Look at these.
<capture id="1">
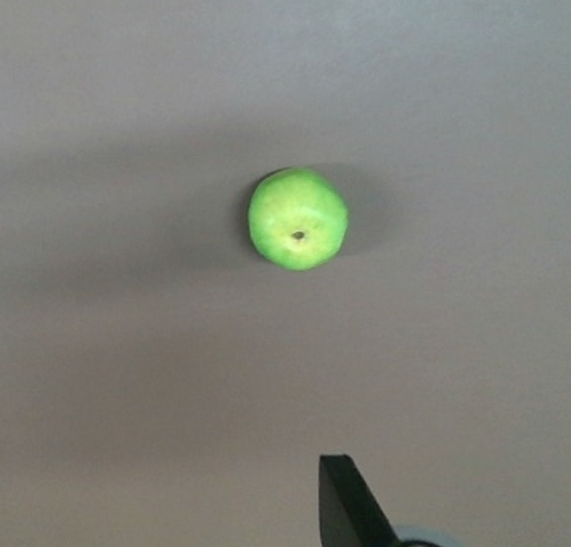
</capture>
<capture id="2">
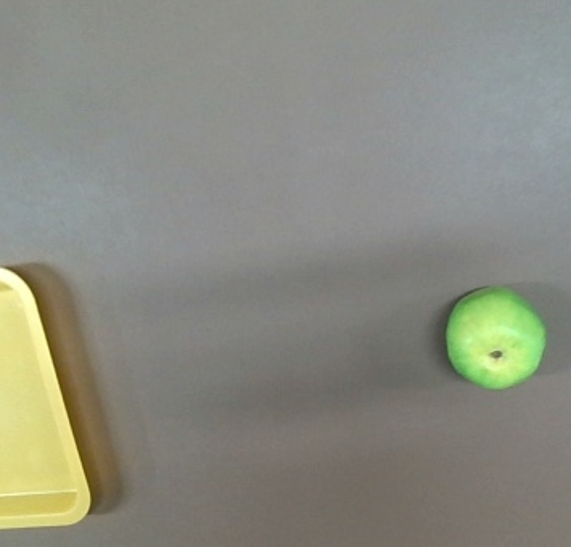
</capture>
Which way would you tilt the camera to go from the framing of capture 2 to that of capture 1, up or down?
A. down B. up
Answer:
A. down
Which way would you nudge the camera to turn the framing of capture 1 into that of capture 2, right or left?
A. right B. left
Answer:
B. left
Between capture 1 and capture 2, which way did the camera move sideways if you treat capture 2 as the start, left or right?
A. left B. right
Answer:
B. right
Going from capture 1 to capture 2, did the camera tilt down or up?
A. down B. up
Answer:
B. up
